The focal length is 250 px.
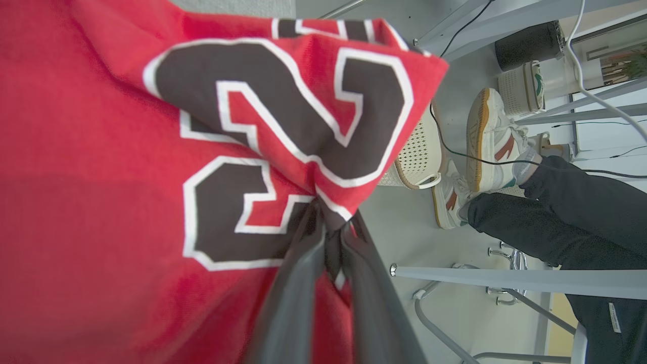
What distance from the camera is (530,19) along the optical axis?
477mm

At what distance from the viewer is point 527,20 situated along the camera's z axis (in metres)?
0.482

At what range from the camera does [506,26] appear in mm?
524
